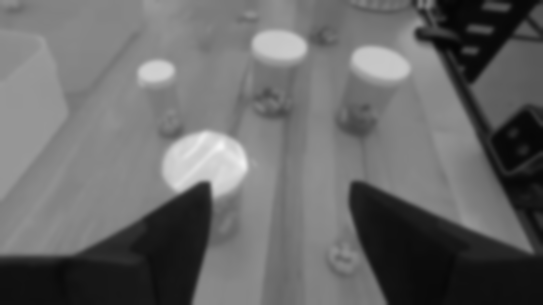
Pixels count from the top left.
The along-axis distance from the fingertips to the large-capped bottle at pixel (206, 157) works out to 1.8 inches.
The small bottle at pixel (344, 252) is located 4.0 inches from the end effector's fingertips.
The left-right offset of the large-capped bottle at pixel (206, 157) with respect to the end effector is 1.4 inches left.
